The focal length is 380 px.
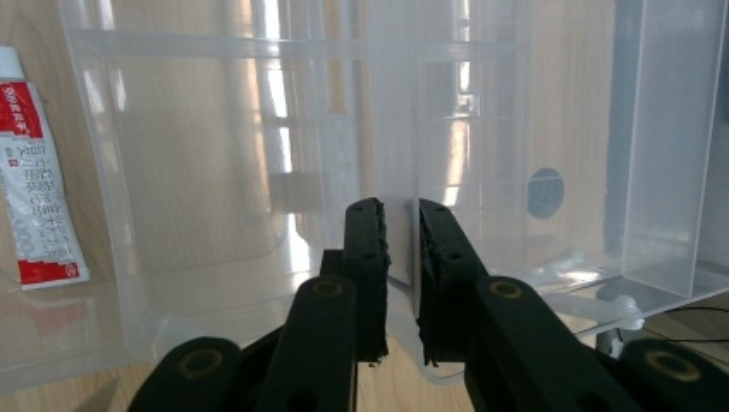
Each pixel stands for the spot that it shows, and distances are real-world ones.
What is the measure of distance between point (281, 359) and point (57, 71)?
0.227 metres

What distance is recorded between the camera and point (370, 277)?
3.10 inches

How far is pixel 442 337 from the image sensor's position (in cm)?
7.8

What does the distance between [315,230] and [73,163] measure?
14.2 centimetres

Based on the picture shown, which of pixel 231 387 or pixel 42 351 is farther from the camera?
pixel 42 351

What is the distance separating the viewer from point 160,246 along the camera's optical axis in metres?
0.232

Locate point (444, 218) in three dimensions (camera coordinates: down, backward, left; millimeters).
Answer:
(3, -95, -20)

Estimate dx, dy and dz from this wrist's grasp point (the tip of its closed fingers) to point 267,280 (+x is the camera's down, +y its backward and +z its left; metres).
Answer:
(0.045, -0.144, 0.075)

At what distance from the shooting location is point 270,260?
0.837ft

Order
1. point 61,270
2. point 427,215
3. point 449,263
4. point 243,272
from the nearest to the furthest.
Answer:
point 449,263
point 427,215
point 61,270
point 243,272

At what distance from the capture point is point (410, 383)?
34.3 cm

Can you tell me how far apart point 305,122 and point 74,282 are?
0.161 m

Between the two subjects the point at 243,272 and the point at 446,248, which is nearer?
the point at 446,248

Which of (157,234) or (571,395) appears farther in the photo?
(157,234)

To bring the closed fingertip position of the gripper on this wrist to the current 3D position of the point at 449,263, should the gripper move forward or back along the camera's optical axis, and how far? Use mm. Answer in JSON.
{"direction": "back", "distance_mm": 36}

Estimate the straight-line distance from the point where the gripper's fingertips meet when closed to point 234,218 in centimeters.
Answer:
16.1

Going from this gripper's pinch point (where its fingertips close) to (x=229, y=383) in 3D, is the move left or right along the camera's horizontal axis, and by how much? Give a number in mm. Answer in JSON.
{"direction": "left", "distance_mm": 28}

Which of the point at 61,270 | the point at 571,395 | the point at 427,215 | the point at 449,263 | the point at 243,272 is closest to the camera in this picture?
the point at 571,395

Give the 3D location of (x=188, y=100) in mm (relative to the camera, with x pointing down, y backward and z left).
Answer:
(-63, -221, 104)

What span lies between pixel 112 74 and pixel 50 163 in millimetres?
59

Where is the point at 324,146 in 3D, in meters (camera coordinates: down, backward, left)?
(-0.039, -0.249, 0.026)

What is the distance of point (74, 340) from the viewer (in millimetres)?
228

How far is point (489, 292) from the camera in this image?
0.069 meters

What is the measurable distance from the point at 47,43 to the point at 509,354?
0.845 ft

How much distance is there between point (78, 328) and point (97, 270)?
44 millimetres

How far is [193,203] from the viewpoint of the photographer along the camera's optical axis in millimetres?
234

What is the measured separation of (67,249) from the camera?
0.198 metres
